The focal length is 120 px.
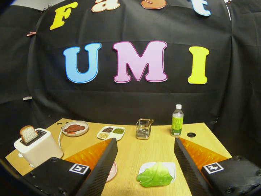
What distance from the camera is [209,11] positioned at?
55.8 centimetres

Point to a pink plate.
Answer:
(112, 171)

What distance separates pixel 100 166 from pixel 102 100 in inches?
33.02

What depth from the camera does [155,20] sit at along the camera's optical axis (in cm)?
68.7

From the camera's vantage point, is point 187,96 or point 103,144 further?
point 187,96

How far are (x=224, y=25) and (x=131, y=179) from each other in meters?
1.331

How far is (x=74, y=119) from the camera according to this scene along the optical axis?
100.5cm

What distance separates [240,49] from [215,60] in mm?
271

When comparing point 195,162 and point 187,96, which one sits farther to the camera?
point 187,96

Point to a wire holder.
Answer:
[144,129]

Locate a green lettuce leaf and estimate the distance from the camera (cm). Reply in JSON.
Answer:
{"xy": [154, 176], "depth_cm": 35.2}

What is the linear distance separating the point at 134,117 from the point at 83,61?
2.067 ft

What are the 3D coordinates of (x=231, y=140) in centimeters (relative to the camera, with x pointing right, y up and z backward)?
(85.5, -45.6, -69.3)

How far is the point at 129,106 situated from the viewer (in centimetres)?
88.1

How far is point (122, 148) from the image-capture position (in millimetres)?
583

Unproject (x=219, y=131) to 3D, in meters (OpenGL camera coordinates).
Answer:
(0.813, -0.376, -0.839)

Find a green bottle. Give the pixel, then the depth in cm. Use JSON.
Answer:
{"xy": [177, 121], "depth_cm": 59.2}

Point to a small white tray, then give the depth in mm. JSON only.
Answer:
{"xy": [170, 166], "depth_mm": 402}

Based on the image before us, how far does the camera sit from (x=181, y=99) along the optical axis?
2.691 feet

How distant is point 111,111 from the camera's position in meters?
0.916

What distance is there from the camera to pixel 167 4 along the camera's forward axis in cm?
62.7

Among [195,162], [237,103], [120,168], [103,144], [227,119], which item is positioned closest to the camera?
[195,162]

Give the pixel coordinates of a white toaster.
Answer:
(38,147)
